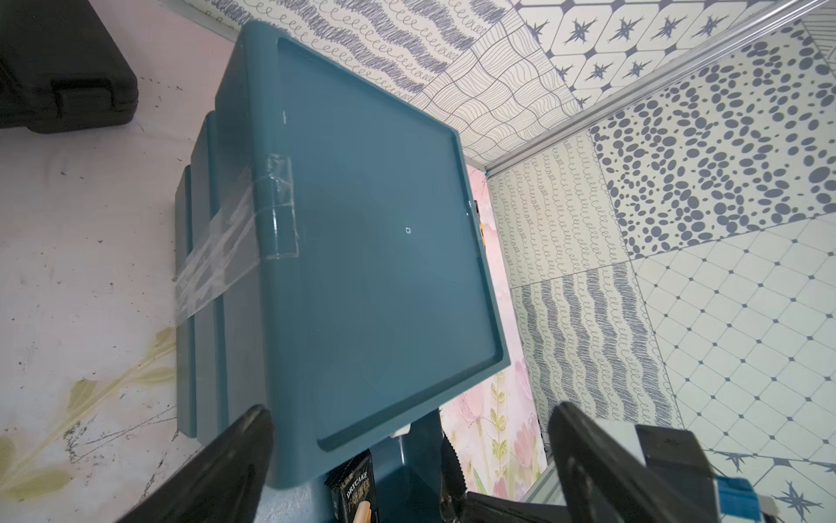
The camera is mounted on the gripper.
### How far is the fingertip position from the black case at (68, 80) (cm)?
32.9

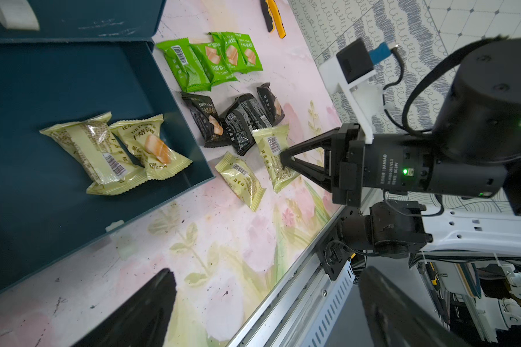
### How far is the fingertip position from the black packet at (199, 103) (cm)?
24.0

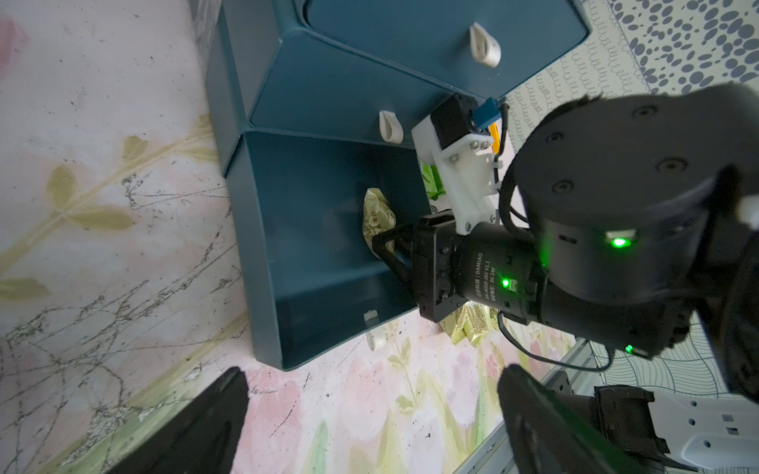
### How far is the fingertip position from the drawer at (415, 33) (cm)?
14.9

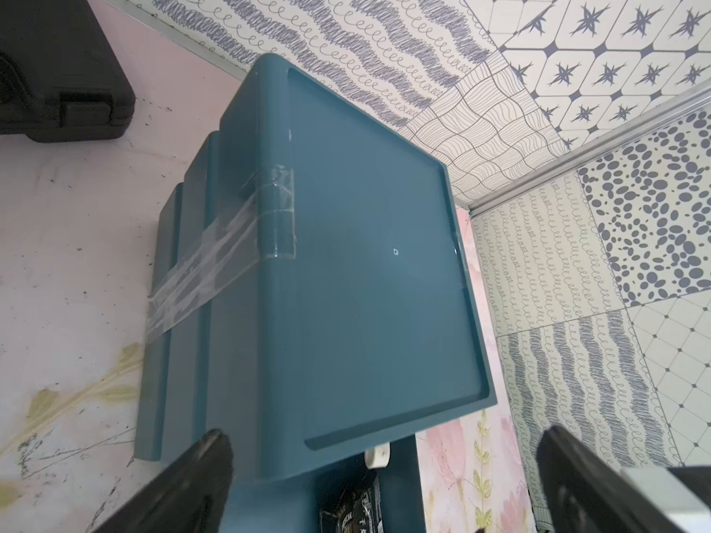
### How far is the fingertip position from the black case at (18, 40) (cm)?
36.1

